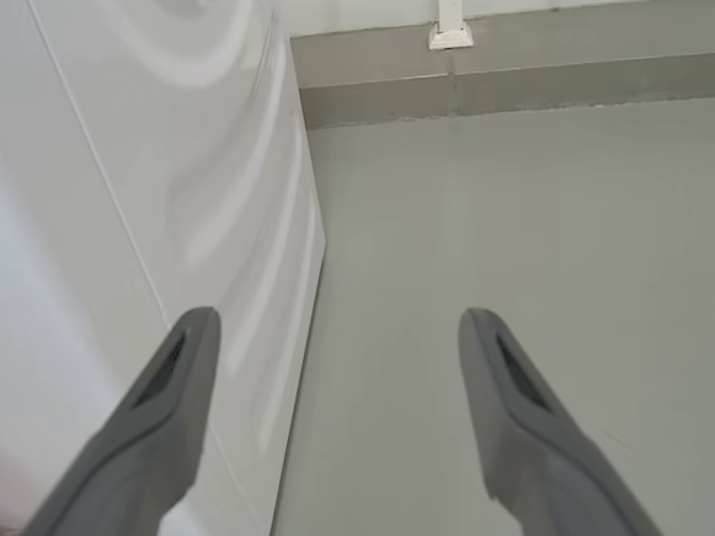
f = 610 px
Question: What depth would a depth sensor at the camera report for the spot at 265,94? (Unit: millimetres)
Answer: About 535 millimeters.

Question: Checking: how far is the spot at 132,57 from the spot at 252,272? (Unit: millimetres)
Answer: About 215 millimeters.

Question: What's the distance from my viewpoint to the spot at 699,346? (Unit: millimetres)
Answer: About 615 millimeters.

Question: How far off is the spot at 644,459 from the spot at 699,346? (Unit: millimetres)
Answer: About 154 millimeters.

Question: Which is the more distant of the spot at 252,272 and the spot at 132,57?
Answer: The spot at 252,272.

Question: Tell me which of the spot at 644,459 and the spot at 103,273 sits nearer to the lens.
Answer: The spot at 103,273.

Question: Checking: how far is the spot at 103,273 from the spot at 265,94? (Unit: millimetres)
Answer: About 322 millimeters.

Question: What depth does the camera see the spot at 684,519 at? (Unit: millimetres)
Answer: About 483 millimeters.

